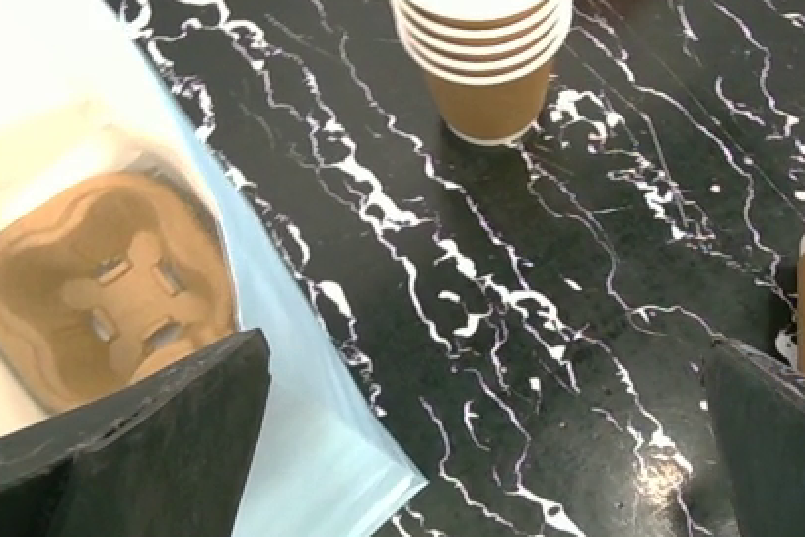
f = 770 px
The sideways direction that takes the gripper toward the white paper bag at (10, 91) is left.
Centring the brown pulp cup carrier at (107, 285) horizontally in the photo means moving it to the right.
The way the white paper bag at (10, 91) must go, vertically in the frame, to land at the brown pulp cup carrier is down.
